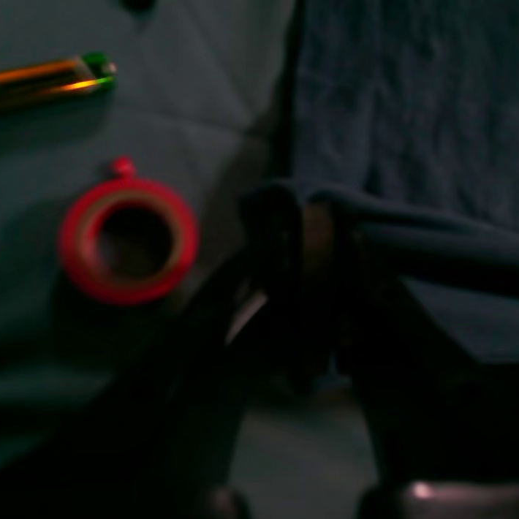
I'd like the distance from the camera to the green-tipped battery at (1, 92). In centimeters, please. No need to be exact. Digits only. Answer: 15
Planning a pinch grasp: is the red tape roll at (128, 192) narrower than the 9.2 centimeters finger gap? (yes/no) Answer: Yes
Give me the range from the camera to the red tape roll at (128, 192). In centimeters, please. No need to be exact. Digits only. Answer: 15
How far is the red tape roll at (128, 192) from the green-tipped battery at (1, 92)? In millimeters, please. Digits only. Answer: 63
